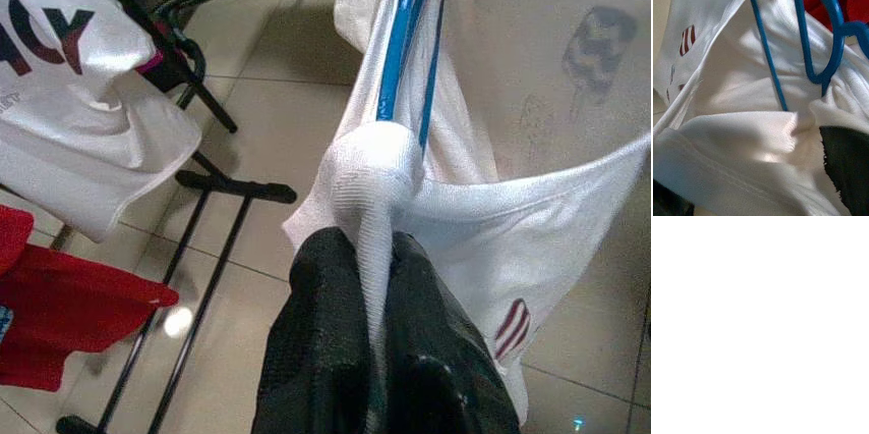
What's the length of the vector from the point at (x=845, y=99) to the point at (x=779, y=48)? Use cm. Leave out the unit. 6.7
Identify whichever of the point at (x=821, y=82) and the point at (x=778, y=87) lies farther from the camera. point at (x=778, y=87)
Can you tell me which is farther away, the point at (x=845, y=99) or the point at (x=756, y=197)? point at (x=845, y=99)
